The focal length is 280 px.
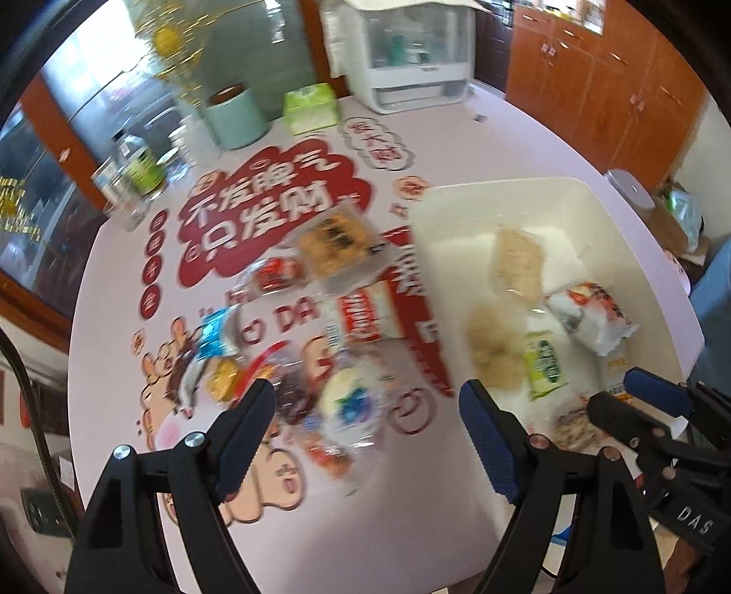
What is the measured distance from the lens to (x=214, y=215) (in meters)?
0.40

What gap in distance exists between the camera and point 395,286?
306 mm

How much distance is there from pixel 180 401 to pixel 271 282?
7.10 inches

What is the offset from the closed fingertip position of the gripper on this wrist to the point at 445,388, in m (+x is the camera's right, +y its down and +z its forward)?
(0.078, 0.041, 0.123)

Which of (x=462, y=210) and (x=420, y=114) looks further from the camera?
(x=420, y=114)

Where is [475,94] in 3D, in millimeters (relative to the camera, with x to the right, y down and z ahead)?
(279, -537, 506)

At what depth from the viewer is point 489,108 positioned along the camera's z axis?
47.0 cm

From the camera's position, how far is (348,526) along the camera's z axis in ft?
0.68

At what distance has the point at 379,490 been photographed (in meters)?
0.22

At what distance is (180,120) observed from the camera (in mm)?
418

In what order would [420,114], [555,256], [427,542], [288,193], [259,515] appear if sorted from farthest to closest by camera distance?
[420,114] > [288,193] > [555,256] > [259,515] > [427,542]

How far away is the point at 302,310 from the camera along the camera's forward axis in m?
0.31

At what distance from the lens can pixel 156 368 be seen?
0.30m

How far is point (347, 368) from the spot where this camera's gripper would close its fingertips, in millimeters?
116

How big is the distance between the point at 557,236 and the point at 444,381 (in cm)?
25.4

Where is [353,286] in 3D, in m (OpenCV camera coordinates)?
(-0.010, -0.024, 0.286)

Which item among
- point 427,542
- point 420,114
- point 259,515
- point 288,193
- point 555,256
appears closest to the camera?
point 427,542

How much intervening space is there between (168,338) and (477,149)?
56.8 centimetres

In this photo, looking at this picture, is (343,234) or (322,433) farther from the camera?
(343,234)

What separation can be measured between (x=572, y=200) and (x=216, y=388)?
473 mm

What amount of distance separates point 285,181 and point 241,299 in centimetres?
21.6

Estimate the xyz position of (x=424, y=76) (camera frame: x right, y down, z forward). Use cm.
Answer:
(11.7, -44.7, 39.2)

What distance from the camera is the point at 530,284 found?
25.6 cm

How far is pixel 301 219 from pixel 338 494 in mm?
337

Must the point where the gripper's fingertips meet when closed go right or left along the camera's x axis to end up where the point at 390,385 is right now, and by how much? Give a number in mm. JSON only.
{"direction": "right", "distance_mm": 22}

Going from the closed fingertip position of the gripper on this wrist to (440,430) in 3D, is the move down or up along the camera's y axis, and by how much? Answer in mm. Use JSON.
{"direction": "down", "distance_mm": 78}
